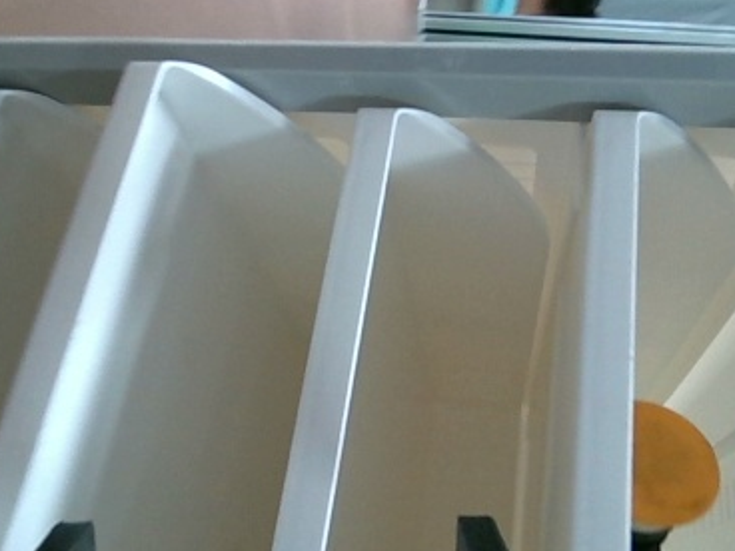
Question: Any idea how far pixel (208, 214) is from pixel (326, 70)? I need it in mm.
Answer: 62 millimetres

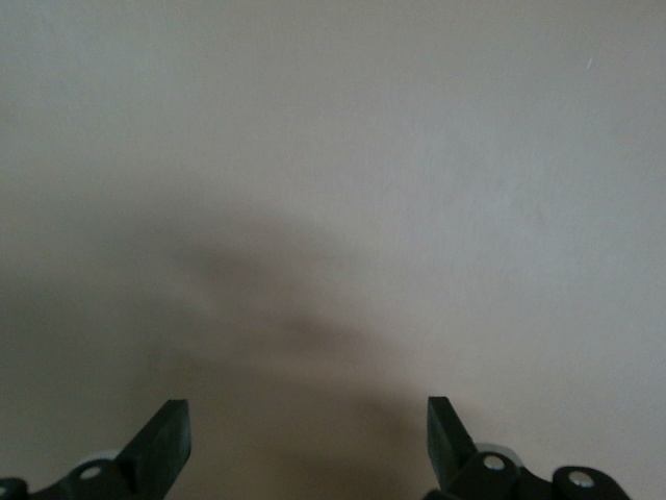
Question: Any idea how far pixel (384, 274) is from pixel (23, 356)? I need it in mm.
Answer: 249 millimetres

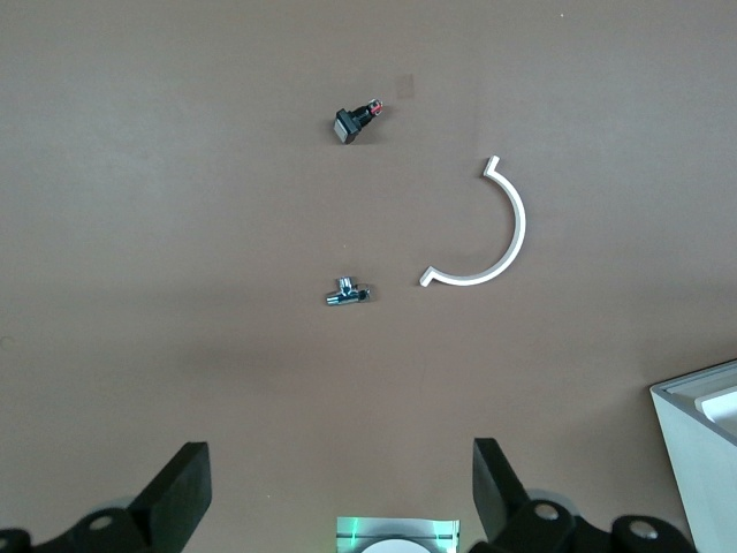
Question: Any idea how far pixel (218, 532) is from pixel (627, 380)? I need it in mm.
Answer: 679 millimetres

